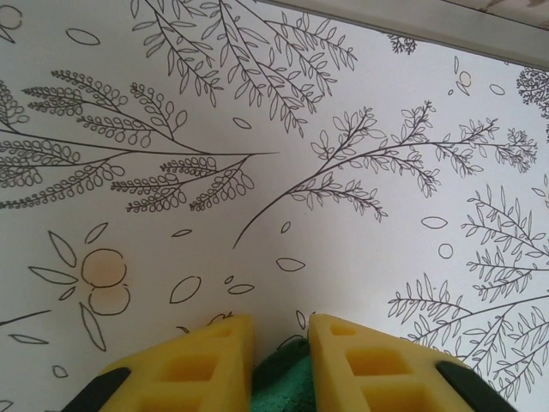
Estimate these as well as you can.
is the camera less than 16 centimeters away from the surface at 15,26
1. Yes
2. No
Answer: 1
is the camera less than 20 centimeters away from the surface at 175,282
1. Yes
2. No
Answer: 1
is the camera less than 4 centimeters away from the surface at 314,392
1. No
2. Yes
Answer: 1
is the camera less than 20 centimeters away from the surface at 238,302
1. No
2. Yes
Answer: 2
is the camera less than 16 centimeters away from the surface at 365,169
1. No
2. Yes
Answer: 2
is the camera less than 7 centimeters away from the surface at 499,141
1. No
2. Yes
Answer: 1
